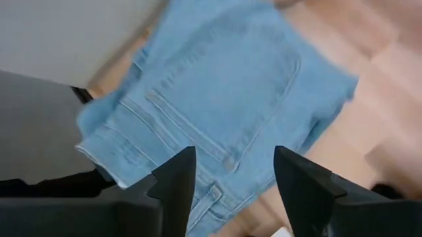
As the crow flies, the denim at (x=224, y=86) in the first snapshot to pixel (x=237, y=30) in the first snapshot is 75 millimeters.
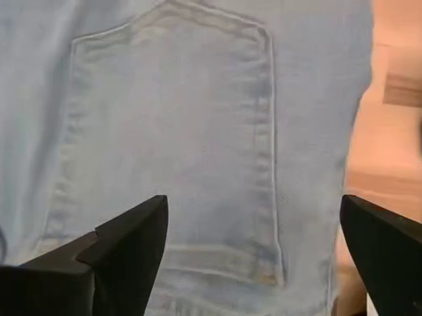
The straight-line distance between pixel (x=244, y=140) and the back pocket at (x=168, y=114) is 58 millimeters.
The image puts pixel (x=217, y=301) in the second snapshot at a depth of 213 millimeters.
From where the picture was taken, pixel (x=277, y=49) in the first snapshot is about 270 millimeters away.
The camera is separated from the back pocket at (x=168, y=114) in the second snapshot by 209 millimeters.
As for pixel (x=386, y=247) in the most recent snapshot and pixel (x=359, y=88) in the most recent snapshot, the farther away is pixel (x=359, y=88) in the most recent snapshot.
